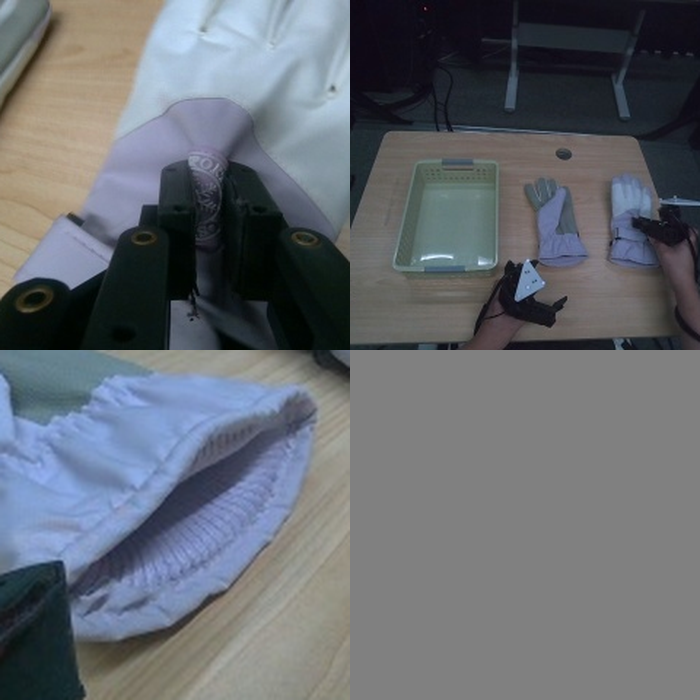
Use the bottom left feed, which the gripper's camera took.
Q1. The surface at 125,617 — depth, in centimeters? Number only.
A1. 14.5

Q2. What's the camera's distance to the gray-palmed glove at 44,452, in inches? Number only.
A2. 6.8

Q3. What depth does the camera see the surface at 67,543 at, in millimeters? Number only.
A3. 129

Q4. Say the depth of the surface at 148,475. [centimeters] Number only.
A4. 15.1

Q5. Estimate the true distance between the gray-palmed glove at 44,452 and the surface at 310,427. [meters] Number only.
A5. 0.089

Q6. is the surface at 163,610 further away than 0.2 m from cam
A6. No

